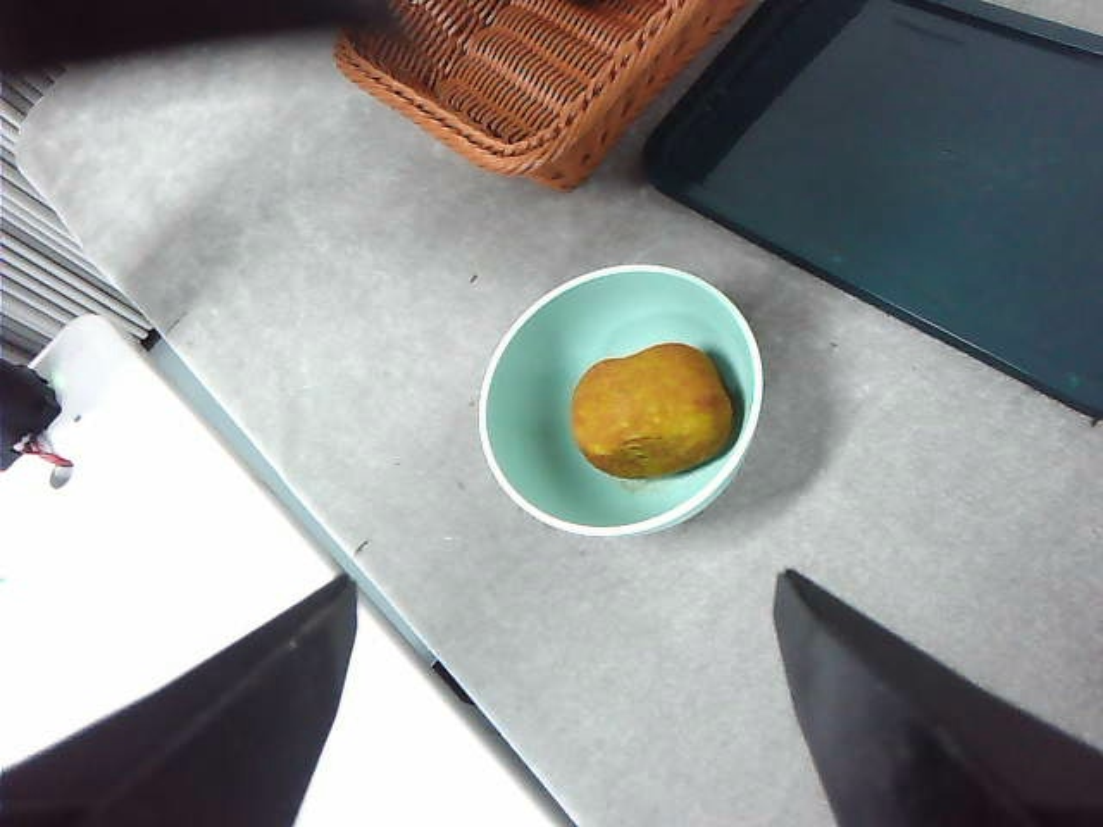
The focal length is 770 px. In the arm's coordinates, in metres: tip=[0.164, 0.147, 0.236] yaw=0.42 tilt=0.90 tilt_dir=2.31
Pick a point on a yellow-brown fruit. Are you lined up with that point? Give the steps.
Yellow-brown fruit: at (650, 410)
Going straight down, the gripper lands at: (764, 724)
Error right in the image ≈ -0.025 m
Error up in the image ≈ 0.113 m
Image right, in the arm's axes = (cos(yaw), sin(yaw)) = (cos(0.42), sin(0.42)) = (0.913, 0.408)
Image up, in the arm's axes = (-sin(yaw), cos(yaw)) = (-0.408, 0.913)
Move = error right × image right + error up × image up = -0.025 × (0.913, 0.408) + 0.113 × (-0.408, 0.913) = (-0.069, 0.093) m
New position = tip + move = (0.164, 0.147) + (-0.069, 0.093) = (0.095, 0.240) m
Length of the move = √((-0.069)² + 0.093²) = 0.116 m
Lined up (within 0.02 m)? 0.116 ≥ 0.02, so no
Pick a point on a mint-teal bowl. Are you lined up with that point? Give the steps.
Mint-teal bowl: at (516, 414)
Going straight down, the gripper lands at: (764, 724)
Error right in the image ≈ -0.087 m
Error up in the image ≈ 0.124 m
Image right, in the arm's axes = (cos(yaw), sin(yaw)) = (cos(0.42), sin(0.42)) = (0.913, 0.408)
Image up, in the arm's axes = (-sin(yaw), cos(yaw)) = (-0.408, 0.913)
Move = error right × image right + error up × image up = -0.087 × (0.913, 0.408) + 0.124 × (-0.408, 0.913) = (-0.130, 0.078) m
New position = tip + move = (0.164, 0.147) + (-0.130, 0.078) = (0.034, 0.225) m
Length of the move = √((-0.130)² + 0.078²) = 0.152 m
Lined up (within 0.02 m)? 0.152 ≥ 0.02, so no
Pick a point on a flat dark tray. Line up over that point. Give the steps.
Flat dark tray: at (898, 171)
Going straight down, the gripper lands at: (764, 724)
Error right in the image ≈ 0.090 m
Error up in the image ≈ 0.241 m
Image right, in the arm's axes = (cos(yaw), sin(yaw)) = (cos(0.42), sin(0.42)) = (0.913, 0.408)
Image up, in the arm's axes = (-sin(yaw), cos(yaw)) = (-0.408, 0.913)
Move = error right × image right + error up × image up = 0.090 × (0.913, 0.408) + 0.241 × (-0.408, 0.913) = (-0.016, 0.257) m
New position = tip + move = (0.164, 0.147) + (-0.016, 0.257) = (0.148, 0.404) m
Length of the move = √((-0.016)² + 0.257²) = 0.257 m
Lined up before moving (within 0.02 m)? 0.257 ≥ 0.02, so no
